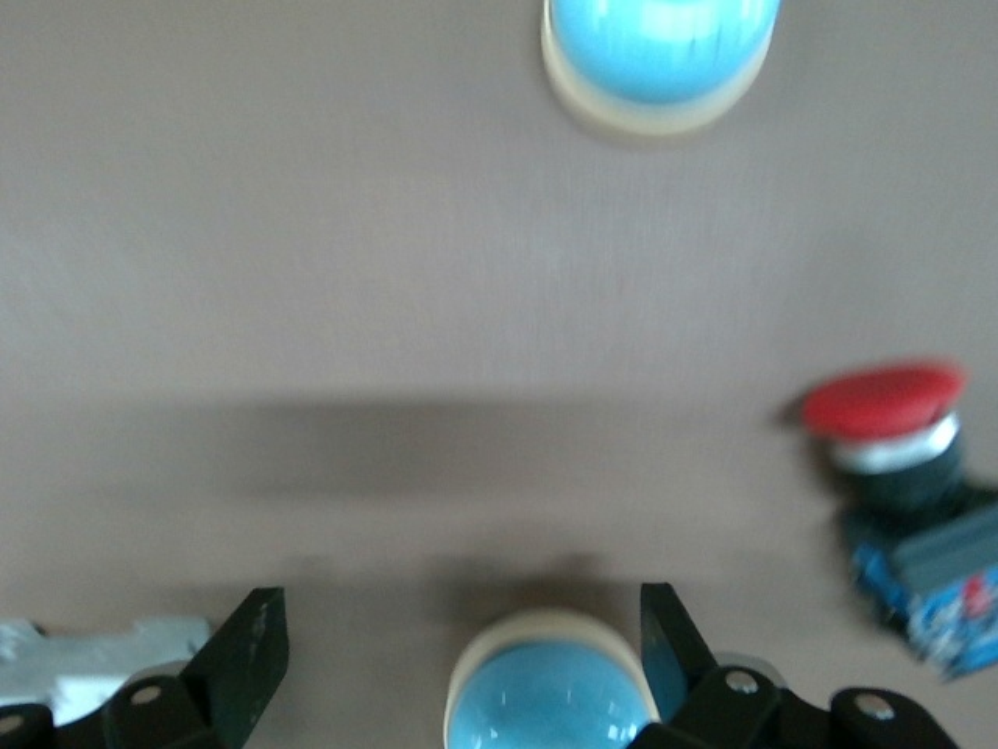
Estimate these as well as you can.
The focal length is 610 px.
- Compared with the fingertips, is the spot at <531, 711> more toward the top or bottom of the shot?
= bottom
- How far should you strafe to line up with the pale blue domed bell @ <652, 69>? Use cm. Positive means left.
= -4.8
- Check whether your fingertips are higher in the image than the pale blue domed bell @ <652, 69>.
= no
